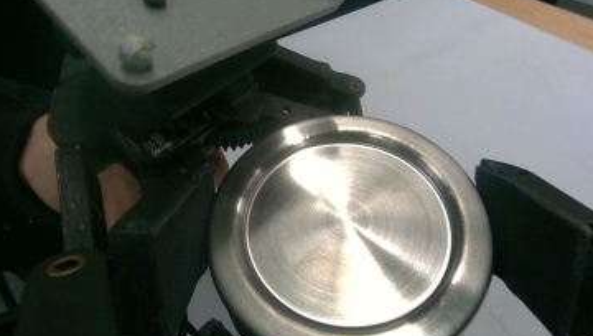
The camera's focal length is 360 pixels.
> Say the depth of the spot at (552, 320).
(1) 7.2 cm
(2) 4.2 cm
1
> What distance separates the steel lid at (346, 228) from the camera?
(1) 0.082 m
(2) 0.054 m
1
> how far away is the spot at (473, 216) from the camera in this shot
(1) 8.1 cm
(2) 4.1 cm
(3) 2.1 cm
1
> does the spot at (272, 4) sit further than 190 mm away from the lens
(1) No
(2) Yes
1
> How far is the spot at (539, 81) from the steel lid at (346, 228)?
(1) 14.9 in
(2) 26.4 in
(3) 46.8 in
1
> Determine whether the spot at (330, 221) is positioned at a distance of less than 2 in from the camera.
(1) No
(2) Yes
1
